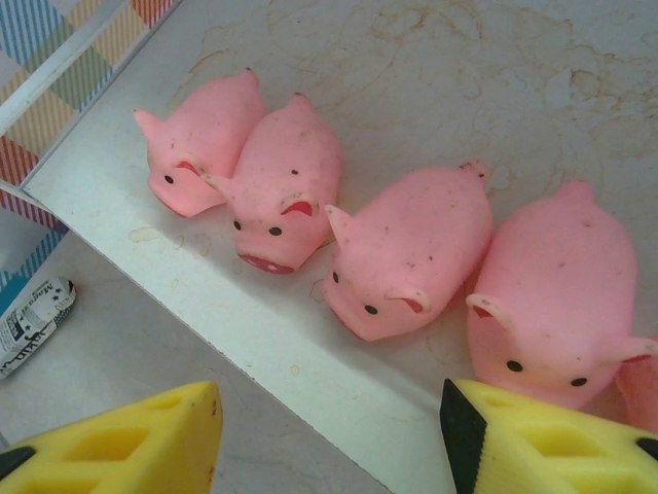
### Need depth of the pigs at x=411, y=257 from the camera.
8.8 cm.

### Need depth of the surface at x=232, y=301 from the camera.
12.5 cm.

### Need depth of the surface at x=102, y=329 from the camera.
53.7 cm.

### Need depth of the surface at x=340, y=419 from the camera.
10.4 cm.

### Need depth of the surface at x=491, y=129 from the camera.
12.2 cm.

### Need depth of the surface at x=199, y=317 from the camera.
12.6 cm.

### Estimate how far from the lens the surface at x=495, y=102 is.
12.5 cm.

